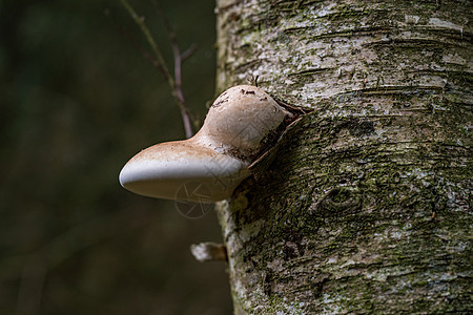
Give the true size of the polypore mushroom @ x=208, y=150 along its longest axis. 13.0 centimetres
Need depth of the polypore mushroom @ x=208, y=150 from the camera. 44.9 centimetres
